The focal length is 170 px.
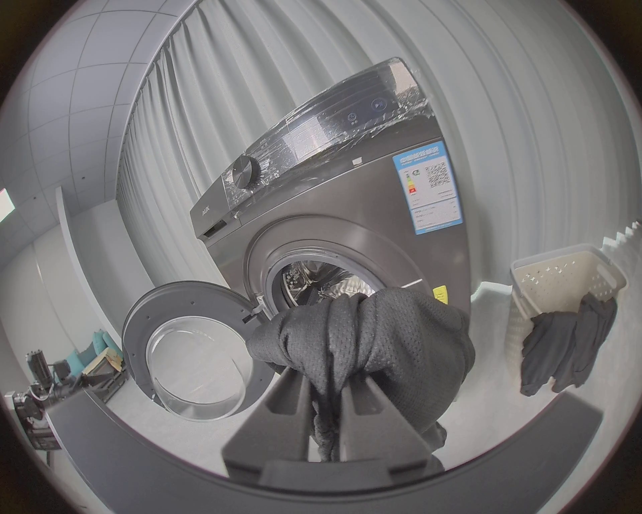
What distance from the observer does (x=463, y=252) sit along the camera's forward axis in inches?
8.20

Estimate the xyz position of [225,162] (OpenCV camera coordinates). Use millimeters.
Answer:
(-579, -566, 882)

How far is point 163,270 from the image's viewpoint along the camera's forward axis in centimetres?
208.9

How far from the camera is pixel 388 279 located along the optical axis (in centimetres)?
28.8

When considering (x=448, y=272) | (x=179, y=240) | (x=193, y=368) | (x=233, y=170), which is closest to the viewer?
(x=448, y=272)

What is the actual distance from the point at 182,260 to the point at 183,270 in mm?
181

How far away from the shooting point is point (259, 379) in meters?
0.45

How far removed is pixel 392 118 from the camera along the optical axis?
6.47 inches

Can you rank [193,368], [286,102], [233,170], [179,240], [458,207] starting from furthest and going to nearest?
[179,240]
[286,102]
[193,368]
[233,170]
[458,207]

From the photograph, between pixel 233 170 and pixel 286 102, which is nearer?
pixel 233 170

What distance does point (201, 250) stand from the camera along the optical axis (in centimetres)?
134.0

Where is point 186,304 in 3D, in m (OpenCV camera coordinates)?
(-0.337, 0.120, 0.355)

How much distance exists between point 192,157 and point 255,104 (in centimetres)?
62.6

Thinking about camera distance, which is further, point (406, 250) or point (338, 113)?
point (406, 250)

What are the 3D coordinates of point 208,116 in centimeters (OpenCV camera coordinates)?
(-70.9, -87.8, 78.1)

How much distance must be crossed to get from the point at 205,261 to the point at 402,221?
1.64 metres

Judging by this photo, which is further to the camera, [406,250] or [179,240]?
[179,240]

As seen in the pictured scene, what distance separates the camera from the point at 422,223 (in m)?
0.22

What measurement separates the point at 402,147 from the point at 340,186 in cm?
9.9

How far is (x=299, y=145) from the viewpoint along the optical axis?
22.7 cm

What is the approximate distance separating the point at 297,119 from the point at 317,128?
0.04 meters

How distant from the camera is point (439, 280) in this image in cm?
24.2

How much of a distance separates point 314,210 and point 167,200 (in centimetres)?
185.8
